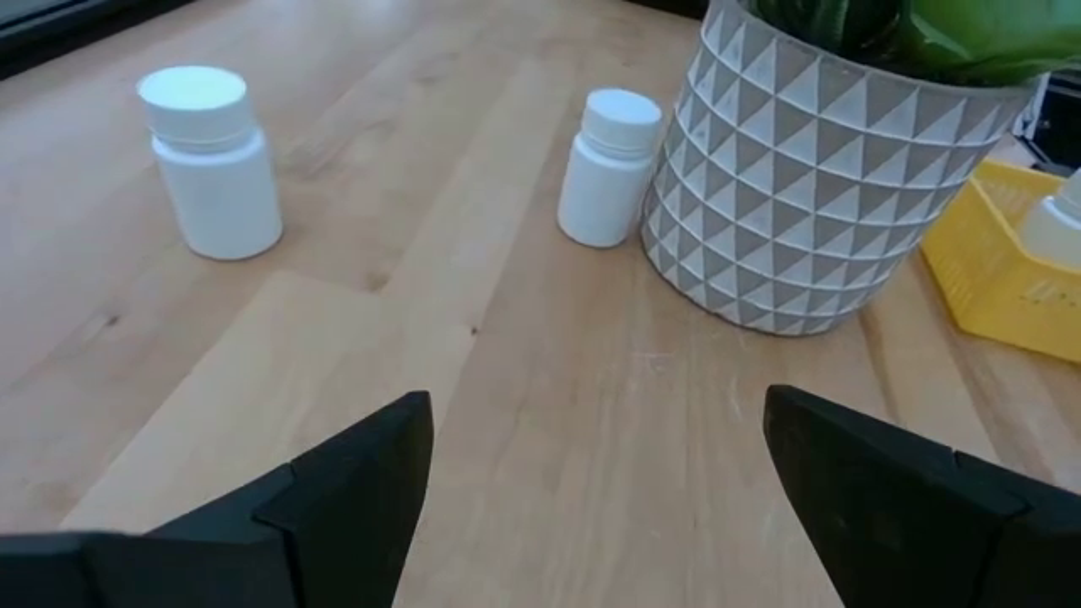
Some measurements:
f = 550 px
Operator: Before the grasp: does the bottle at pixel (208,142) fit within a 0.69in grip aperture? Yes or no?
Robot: No.
